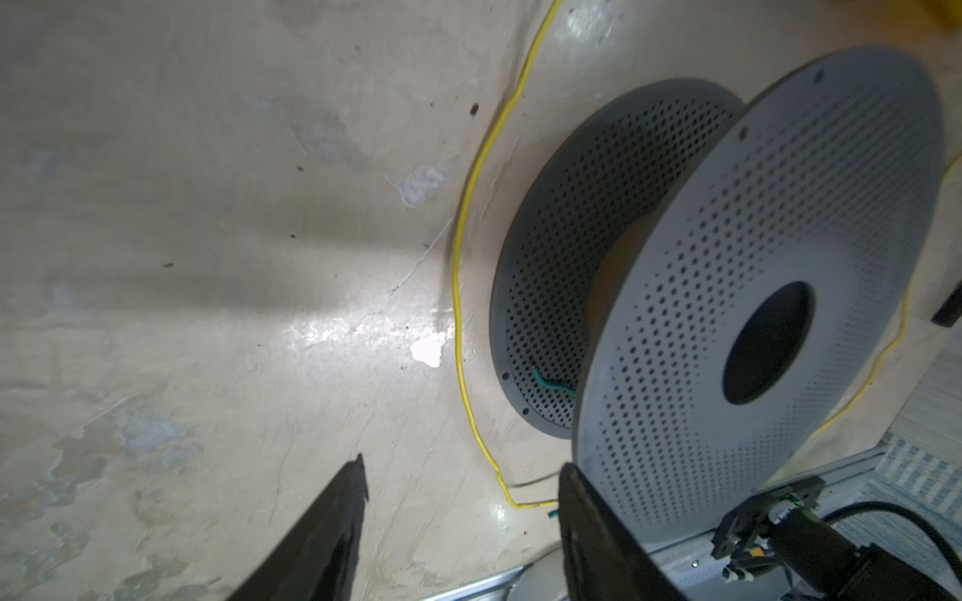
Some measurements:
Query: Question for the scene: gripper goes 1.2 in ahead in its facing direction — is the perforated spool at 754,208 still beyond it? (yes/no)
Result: Yes
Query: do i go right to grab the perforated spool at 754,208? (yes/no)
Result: Yes
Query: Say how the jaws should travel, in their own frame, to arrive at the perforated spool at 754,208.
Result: Right: 3.6 in, up: 2.5 in and forward: 1.6 in
